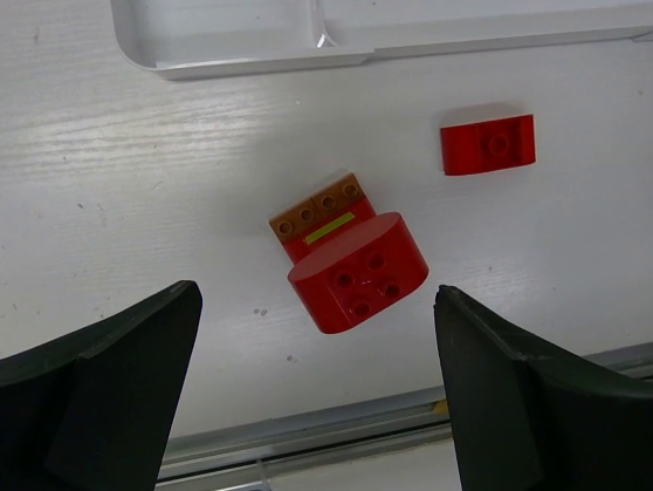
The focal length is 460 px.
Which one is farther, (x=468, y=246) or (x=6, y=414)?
(x=468, y=246)

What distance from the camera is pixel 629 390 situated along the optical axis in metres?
0.064

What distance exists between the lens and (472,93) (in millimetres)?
302

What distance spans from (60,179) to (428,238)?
240mm

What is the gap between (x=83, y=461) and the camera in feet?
0.271

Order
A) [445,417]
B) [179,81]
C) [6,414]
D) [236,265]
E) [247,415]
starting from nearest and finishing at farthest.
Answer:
1. [6,414]
2. [179,81]
3. [236,265]
4. [247,415]
5. [445,417]

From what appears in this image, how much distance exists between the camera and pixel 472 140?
11.38 inches

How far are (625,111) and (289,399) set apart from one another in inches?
12.40

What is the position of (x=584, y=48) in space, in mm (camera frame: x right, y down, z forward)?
(175, -133, 305)

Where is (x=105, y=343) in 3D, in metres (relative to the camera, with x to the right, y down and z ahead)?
(-0.044, 0.020, 0.093)

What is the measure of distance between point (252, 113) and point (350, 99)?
0.206ft

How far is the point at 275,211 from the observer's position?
302 millimetres

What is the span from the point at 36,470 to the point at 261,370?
0.855ft

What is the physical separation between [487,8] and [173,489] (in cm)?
39.9

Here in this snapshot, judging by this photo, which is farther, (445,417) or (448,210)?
(445,417)

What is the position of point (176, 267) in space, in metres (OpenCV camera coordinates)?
(-0.098, 0.014, 0.301)

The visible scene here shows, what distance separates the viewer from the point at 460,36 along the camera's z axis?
0.290 meters

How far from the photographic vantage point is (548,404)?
6.9 centimetres

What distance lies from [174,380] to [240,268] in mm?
181

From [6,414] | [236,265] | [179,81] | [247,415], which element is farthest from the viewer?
[247,415]

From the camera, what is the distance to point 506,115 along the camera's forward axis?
30.8 centimetres

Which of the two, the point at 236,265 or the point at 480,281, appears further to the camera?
the point at 480,281

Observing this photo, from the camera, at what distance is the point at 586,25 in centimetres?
29.9
